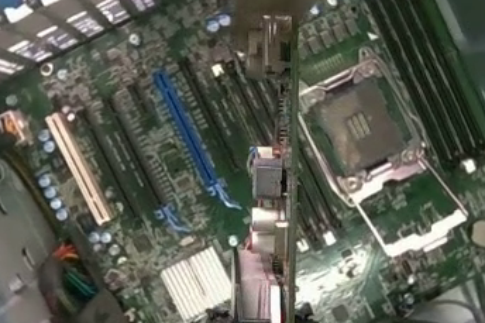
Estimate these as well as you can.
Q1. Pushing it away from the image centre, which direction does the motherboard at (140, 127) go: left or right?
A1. left

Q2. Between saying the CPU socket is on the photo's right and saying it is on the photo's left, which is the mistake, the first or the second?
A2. the second

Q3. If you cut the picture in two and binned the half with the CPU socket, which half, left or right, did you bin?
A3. right

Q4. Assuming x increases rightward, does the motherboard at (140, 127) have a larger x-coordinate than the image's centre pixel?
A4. no

